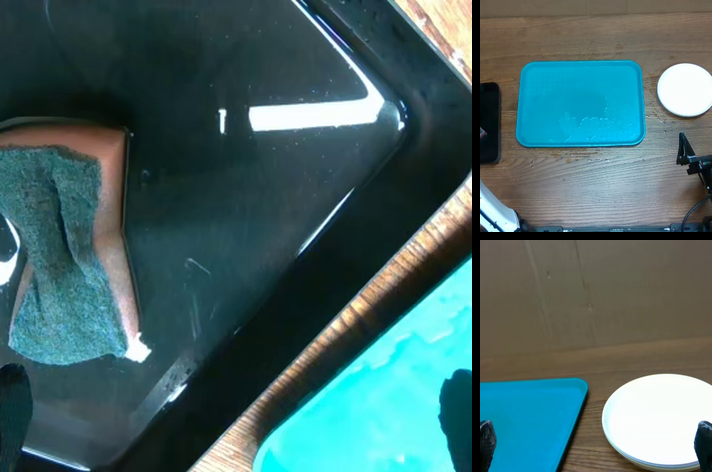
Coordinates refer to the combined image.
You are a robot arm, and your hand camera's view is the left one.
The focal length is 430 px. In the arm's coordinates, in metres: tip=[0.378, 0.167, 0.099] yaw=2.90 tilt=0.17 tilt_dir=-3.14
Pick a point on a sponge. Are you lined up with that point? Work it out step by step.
Sponge: at (66, 255)
Where the gripper would land: (198, 219)
Gap right in the picture ≈ -0.051 m
Gap up in the picture ≈ -0.001 m
Picture right, in the arm's axes = (cos(yaw), sin(yaw)) = (cos(2.90), sin(2.90)) = (-0.971, 0.239)
Picture up, in the arm's axes = (-sin(yaw), cos(yaw)) = (-0.239, -0.971)
Move = gap right × picture right + gap up × picture up = -0.051 × (-0.971, 0.239) + (-0.001) × (-0.239, -0.971) = (0.050, -0.011) m
Goal = tip + move = (0.378, 0.167) + (0.050, -0.011) = (0.428, 0.156) m
Distance to move = √(0.050² + (-0.011)²) = 0.051 m
Lined up (within 0.02 m)? 0.051 ≥ 0.02, so no
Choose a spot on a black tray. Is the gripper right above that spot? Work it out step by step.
Black tray: at (249, 197)
Where the gripper would land: (198, 219)
Gap right in the picture ≈ 0.023 m
Gap up in the picture ≈ 0.010 m
Picture right, in the arm's axes = (cos(yaw), sin(yaw)) = (cos(2.90), sin(2.90)) = (-0.971, 0.239)
Picture up, in the arm's axes = (-sin(yaw), cos(yaw)) = (-0.239, -0.971)
Move = gap right × picture right + gap up × picture up = 0.023 × (-0.971, 0.239) + 0.010 × (-0.239, -0.971) = (-0.025, -0.004) m
Goal = tip + move = (0.378, 0.167) + (-0.025, -0.004) = (0.353, 0.163) m
Distance to move = √((-0.025)² + (-0.004)²) = 0.025 m
Lined up (within 0.02 m)? 0.025 ≥ 0.02, so no
